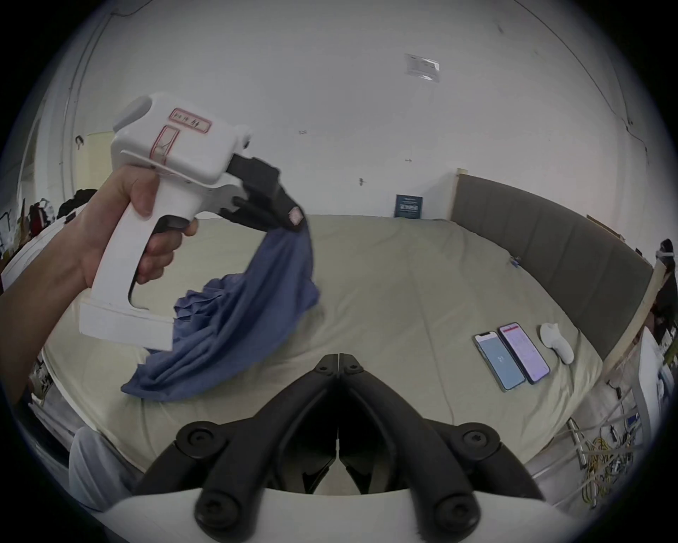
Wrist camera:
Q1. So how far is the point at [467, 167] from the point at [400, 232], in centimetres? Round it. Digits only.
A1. 79

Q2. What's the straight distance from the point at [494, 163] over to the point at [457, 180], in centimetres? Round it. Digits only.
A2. 41

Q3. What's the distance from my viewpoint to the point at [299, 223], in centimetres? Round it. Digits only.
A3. 22

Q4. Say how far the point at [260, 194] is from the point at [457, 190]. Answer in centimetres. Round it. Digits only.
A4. 123

